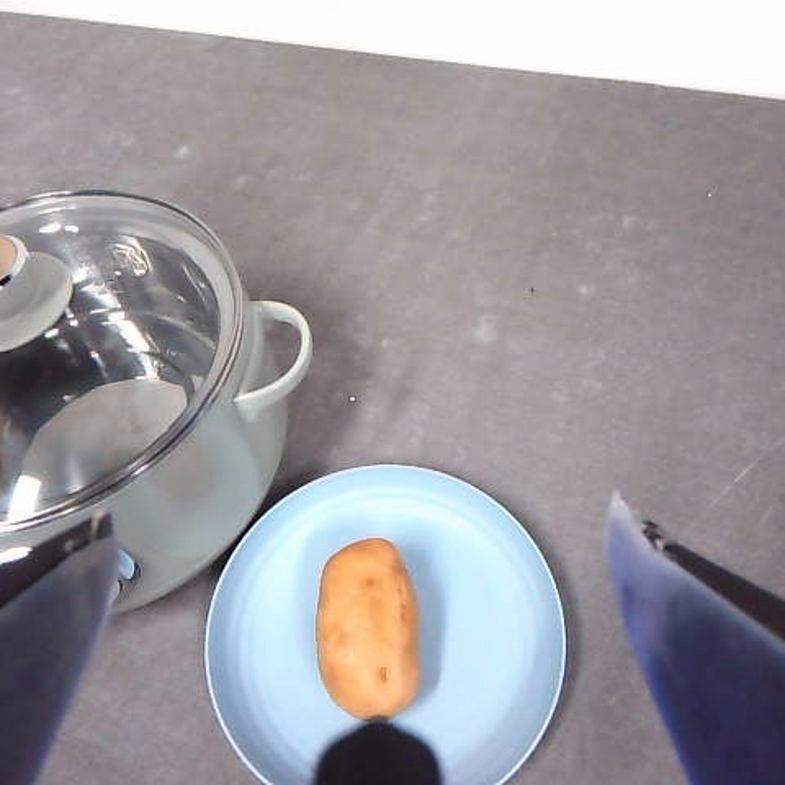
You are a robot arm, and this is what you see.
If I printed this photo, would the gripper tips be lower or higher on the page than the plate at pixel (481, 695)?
Higher
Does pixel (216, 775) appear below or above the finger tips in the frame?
Below
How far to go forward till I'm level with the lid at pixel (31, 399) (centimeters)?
35.2 centimeters
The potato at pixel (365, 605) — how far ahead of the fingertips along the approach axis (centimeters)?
20.3 centimeters
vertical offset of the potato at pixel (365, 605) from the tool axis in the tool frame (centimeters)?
Down 17.2 centimeters
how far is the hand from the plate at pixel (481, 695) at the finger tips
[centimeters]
6.3 centimeters
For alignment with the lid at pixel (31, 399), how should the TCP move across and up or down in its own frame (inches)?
Left 8.9 inches, then down 4.6 inches
